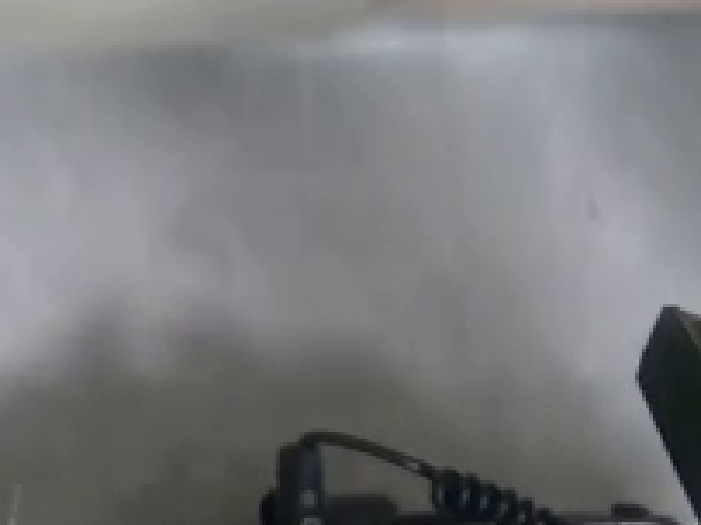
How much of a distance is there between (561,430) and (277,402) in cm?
21.7

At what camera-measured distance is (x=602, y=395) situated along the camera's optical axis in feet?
2.866

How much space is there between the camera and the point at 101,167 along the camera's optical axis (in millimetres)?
764

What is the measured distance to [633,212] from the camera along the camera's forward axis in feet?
2.941

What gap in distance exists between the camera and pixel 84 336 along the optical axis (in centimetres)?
74.9

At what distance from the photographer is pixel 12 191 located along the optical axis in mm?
742

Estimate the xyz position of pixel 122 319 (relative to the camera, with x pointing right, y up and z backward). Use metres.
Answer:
(-0.156, -0.038, -0.759)

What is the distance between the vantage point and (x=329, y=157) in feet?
2.687

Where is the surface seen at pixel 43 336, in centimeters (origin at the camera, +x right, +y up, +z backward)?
(-20.8, -4.9, -73.9)

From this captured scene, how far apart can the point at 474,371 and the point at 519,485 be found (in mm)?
90

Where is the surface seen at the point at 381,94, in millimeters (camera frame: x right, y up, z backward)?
(18, 117, -838)

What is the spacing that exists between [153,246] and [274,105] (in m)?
0.132

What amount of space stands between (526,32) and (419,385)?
27.0 centimetres

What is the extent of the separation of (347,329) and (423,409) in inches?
3.17

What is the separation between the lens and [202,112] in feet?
2.599

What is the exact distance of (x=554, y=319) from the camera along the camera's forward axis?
0.866 m

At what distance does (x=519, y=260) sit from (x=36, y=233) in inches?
13.83

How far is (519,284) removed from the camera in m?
0.859
